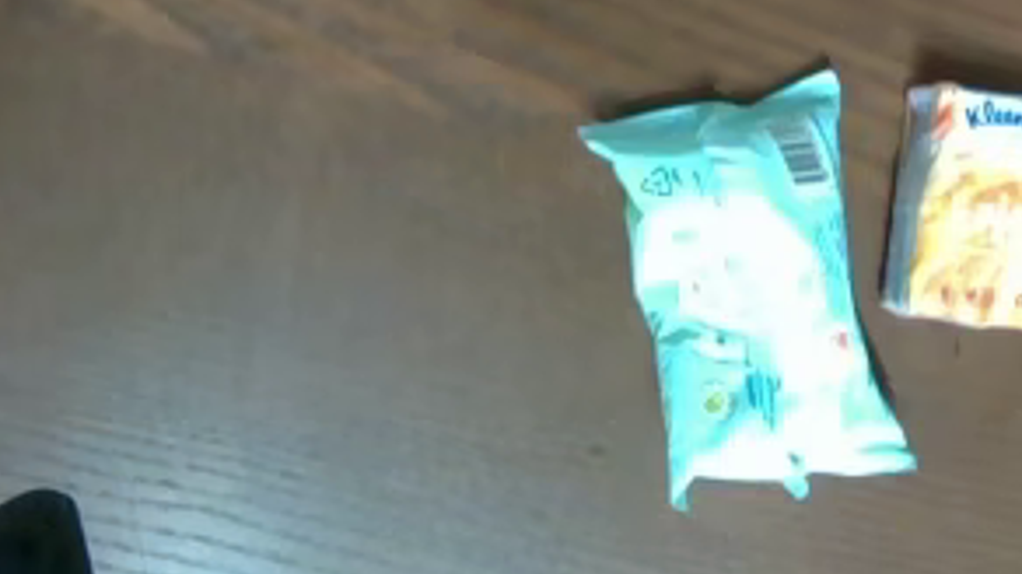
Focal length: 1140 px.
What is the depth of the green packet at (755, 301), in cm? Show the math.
Actual span ≈ 12.2 cm
Opposite edges: (708, 102), (801, 493)
Apparent span = √((801 − 708)² + (493 − 102)²) = 402 px
Distance from the camera = focal length × actual span ÷ apparent span = 1140 × 12.2 ÷ 402 = 34.6 cm
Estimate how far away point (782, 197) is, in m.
0.334
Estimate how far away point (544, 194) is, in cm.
35.9
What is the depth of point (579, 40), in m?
0.363
